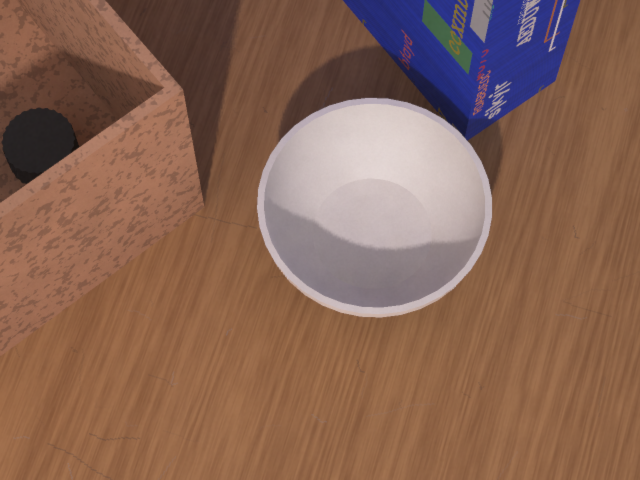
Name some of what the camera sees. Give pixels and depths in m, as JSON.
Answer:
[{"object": "cap", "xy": [37, 142], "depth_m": 0.704}]

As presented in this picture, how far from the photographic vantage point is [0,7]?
75.1cm

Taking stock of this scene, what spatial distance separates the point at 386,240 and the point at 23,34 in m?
0.208

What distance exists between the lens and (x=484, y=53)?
0.645 metres

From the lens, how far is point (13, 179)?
28.20 inches

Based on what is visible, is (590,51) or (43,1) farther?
(590,51)

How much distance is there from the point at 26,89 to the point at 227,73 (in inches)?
3.85

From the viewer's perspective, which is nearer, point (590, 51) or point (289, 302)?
point (289, 302)

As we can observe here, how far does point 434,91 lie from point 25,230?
0.217m

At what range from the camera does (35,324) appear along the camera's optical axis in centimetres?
68.6

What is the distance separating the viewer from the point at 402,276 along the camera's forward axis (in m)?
0.697

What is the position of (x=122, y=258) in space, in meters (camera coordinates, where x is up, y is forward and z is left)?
(-0.009, 0.695, 0.091)

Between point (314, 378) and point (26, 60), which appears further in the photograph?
point (26, 60)

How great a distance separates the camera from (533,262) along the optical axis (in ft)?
2.309

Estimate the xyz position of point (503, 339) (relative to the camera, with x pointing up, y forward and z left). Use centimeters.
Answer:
(-4.5, 69.0, -8.4)

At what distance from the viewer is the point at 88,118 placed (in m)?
0.728

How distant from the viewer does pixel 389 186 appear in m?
0.714

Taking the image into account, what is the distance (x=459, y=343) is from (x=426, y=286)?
3.1 centimetres
